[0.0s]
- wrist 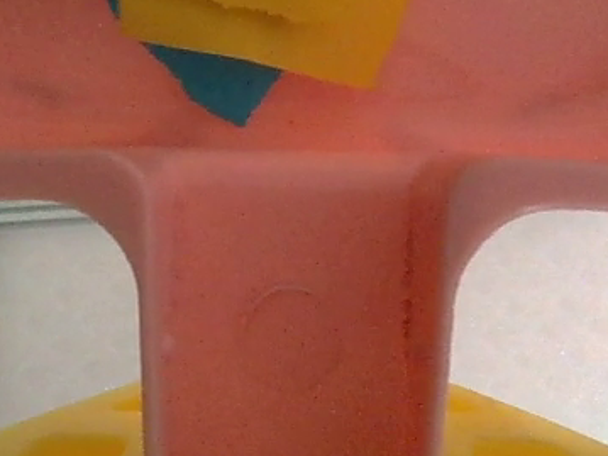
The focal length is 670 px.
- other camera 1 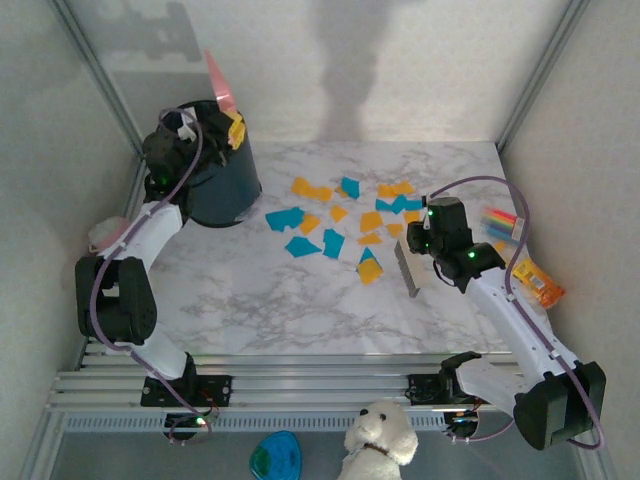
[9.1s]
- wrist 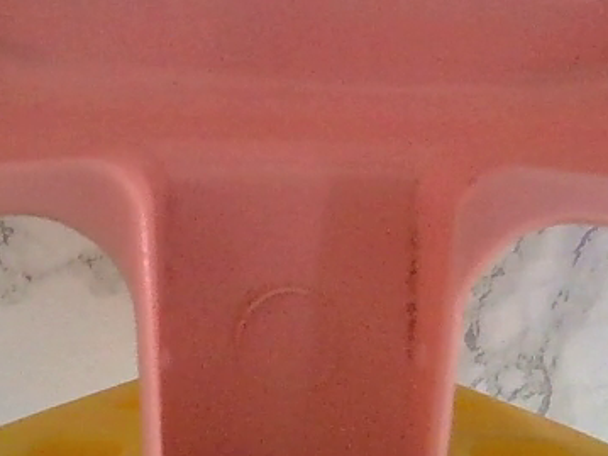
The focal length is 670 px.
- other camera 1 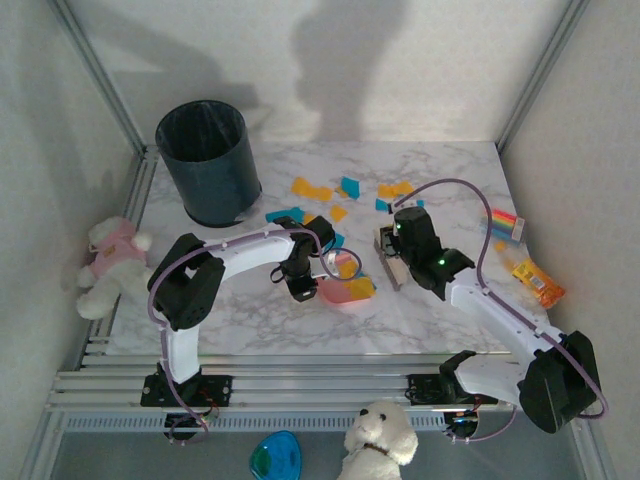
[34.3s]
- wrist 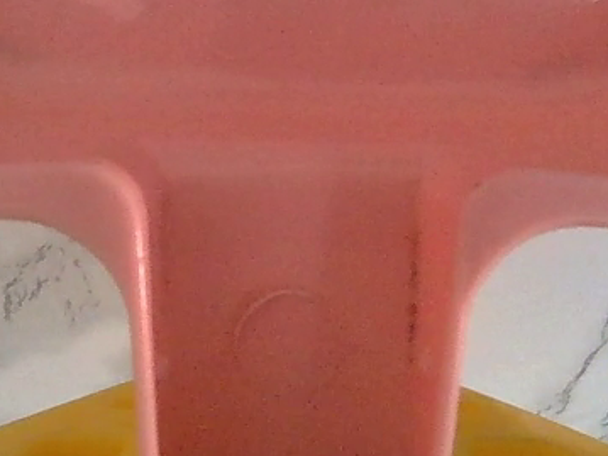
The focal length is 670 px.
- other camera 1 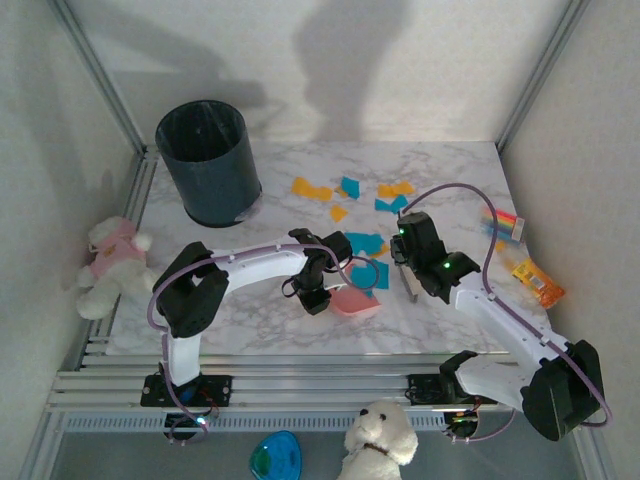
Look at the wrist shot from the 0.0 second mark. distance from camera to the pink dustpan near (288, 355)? About 5.9 cm.
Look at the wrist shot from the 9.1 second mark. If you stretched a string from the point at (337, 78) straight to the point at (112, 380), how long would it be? About 6.5 cm.
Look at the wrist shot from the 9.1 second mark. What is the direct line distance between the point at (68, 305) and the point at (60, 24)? About 4.6 cm.
